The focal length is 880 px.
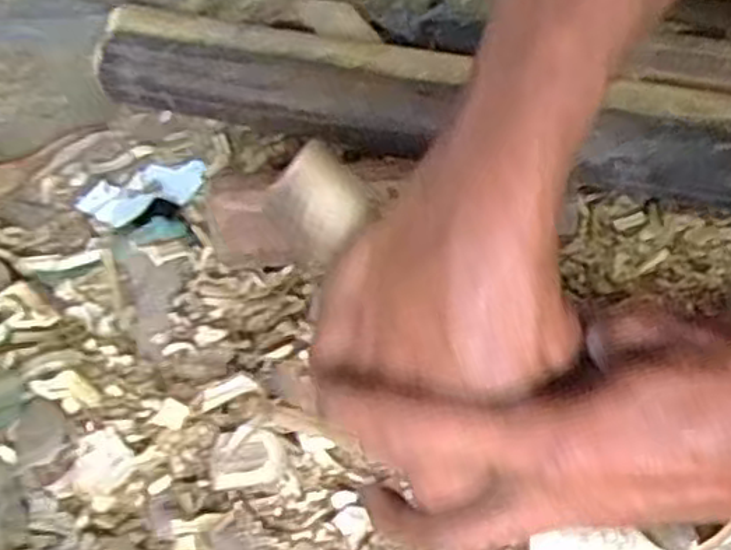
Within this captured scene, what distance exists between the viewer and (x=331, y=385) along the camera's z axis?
32.0cm

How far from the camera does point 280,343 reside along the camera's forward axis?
598 millimetres

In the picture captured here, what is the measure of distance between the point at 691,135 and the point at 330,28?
1.072ft

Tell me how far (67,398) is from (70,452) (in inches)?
1.40

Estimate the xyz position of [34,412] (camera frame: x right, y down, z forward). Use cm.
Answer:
(-20.5, 8.8, 58.5)

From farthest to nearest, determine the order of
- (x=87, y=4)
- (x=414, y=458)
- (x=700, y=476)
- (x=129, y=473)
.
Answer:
1. (x=87, y=4)
2. (x=129, y=473)
3. (x=414, y=458)
4. (x=700, y=476)

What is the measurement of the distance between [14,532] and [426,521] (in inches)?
12.53

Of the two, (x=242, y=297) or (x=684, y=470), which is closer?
(x=684, y=470)

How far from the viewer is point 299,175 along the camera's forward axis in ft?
1.120

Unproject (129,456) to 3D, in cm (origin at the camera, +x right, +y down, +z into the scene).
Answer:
(-14.4, 11.3, 56.2)

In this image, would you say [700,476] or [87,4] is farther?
[87,4]

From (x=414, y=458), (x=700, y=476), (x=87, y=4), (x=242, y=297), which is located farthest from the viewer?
(x=87, y=4)

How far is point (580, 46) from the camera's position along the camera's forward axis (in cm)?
28.5

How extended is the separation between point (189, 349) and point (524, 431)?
0.370 metres

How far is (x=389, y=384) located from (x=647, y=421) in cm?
9.0

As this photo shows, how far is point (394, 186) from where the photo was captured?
2.015 ft

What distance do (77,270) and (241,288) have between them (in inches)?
5.06

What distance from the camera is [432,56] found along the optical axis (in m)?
0.732

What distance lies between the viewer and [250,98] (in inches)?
28.57

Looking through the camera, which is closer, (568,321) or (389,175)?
(568,321)

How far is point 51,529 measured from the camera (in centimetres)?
54.0

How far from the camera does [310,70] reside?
28.62 inches

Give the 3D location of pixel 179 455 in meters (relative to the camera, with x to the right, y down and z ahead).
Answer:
(-0.113, 0.112, 0.556)
